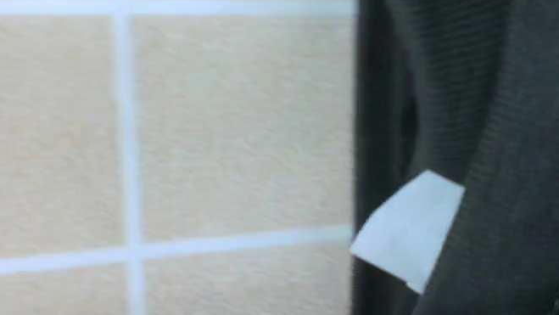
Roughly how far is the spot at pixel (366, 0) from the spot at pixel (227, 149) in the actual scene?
Around 3.2 centimetres.
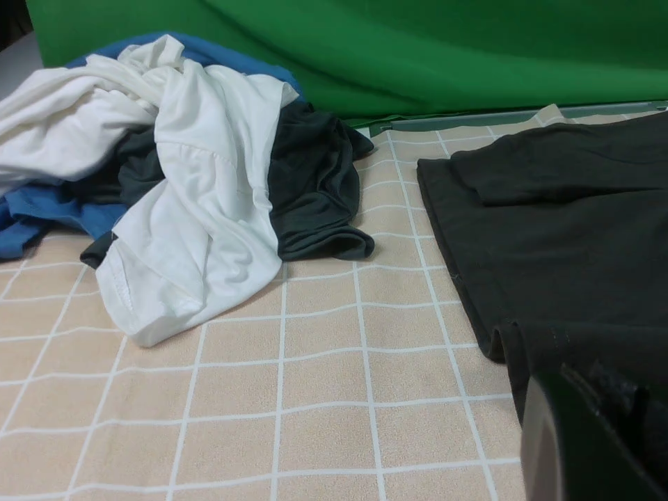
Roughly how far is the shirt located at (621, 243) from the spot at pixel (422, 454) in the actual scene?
Around 21.1 centimetres.
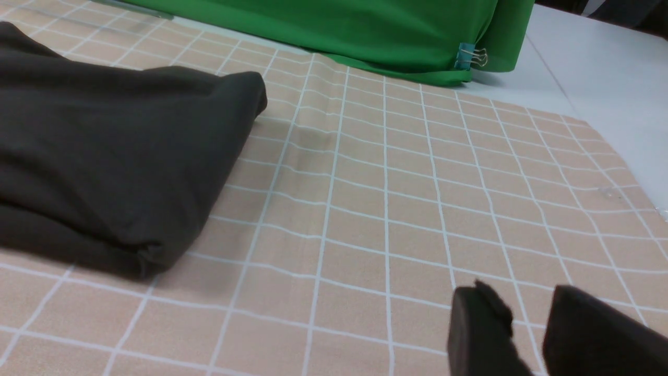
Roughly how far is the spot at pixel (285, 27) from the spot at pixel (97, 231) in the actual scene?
Around 43.3 centimetres.
